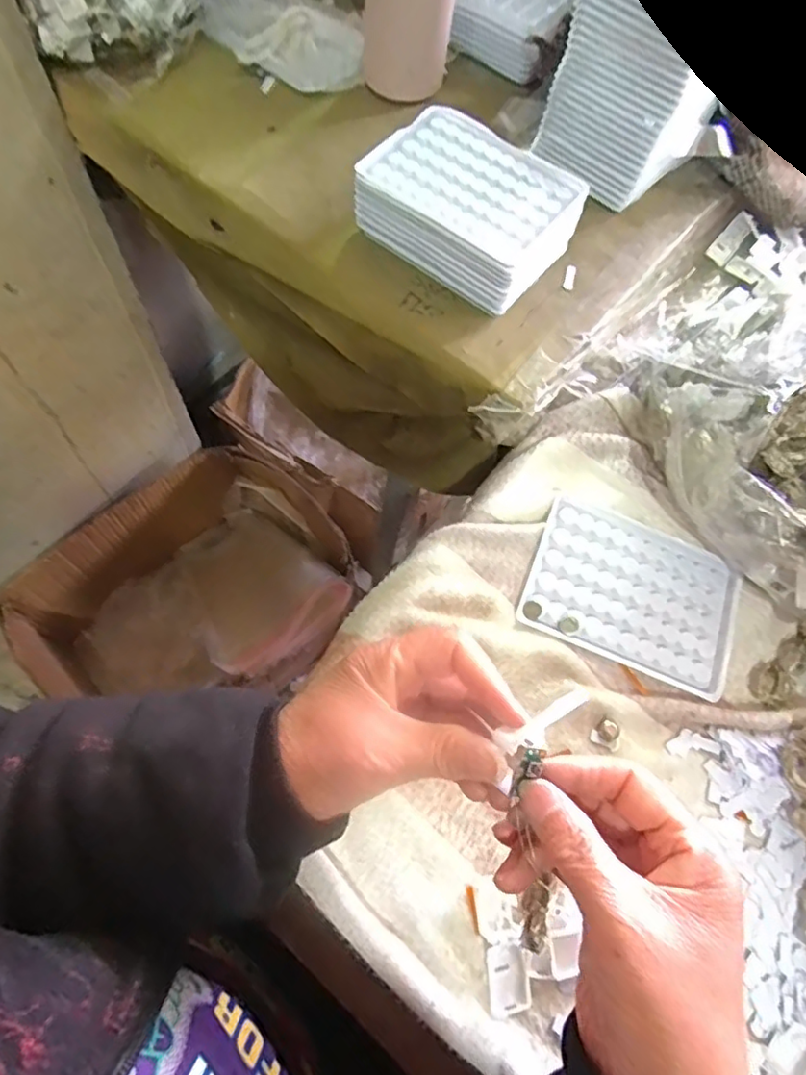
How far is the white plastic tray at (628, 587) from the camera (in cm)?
36.7
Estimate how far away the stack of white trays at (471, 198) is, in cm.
41.5
